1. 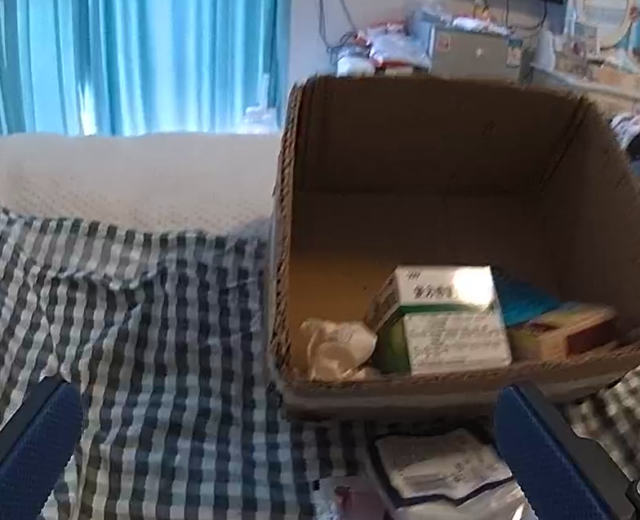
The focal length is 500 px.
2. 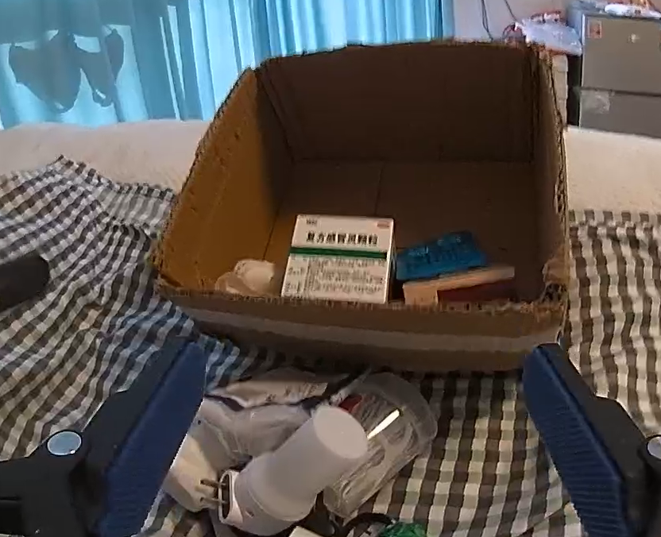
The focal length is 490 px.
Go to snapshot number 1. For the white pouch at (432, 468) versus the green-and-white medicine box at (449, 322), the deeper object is the green-and-white medicine box.
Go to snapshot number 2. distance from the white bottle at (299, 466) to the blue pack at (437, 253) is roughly 8.5 in
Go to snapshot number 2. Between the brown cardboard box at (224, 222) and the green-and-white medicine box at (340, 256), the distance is 4.6 in.
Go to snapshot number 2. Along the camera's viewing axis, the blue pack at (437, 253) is 15.2 in out.
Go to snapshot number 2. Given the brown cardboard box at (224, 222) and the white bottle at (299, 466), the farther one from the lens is the brown cardboard box.
